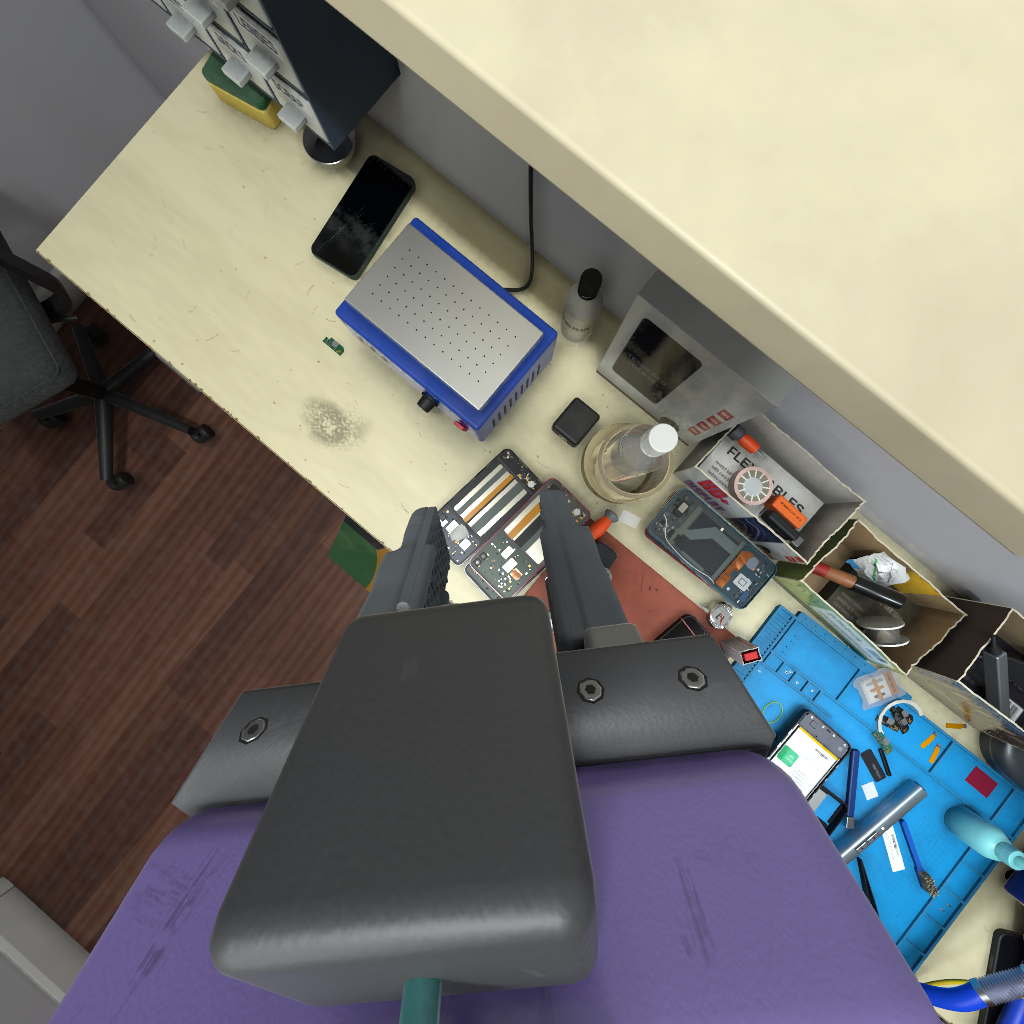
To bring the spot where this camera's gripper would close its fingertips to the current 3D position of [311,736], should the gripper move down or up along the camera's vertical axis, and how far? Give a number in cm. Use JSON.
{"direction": "down", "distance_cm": 1.9}

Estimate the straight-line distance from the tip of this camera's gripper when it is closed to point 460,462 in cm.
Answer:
35.0

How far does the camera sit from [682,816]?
4.7 cm

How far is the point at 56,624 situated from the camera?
1.24 meters

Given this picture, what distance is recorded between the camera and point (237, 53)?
0.38 metres

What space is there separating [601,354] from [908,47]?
386 millimetres

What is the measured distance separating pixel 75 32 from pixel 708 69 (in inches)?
70.38

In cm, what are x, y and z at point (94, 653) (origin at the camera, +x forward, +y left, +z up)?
(123.4, 141.5, -48.0)

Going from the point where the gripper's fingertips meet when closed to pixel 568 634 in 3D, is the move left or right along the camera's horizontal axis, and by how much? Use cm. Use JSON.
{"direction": "right", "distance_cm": 2.2}

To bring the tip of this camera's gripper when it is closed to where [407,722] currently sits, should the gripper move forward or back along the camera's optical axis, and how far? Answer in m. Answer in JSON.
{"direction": "back", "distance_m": 0.117}

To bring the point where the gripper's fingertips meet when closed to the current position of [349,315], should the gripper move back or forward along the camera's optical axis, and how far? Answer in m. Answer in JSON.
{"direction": "forward", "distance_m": 0.266}

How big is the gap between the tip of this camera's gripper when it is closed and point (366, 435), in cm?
40.4

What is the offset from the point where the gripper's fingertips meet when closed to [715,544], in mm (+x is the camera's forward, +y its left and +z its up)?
(310, -270, -36)

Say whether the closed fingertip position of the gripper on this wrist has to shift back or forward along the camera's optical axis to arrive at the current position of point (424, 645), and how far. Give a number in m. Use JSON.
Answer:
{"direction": "back", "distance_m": 0.108}

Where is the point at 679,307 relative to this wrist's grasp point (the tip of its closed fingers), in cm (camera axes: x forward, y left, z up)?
(16.7, -15.8, 18.9)

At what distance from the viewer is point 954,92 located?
0.12 metres

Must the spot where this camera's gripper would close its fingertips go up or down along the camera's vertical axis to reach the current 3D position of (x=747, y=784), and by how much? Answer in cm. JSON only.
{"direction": "down", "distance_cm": 3.0}

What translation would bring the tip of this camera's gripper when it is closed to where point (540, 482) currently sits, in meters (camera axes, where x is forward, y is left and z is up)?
(0.330, -0.047, 0.046)

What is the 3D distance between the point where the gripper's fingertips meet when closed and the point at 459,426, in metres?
0.31

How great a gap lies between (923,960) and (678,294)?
86.9cm
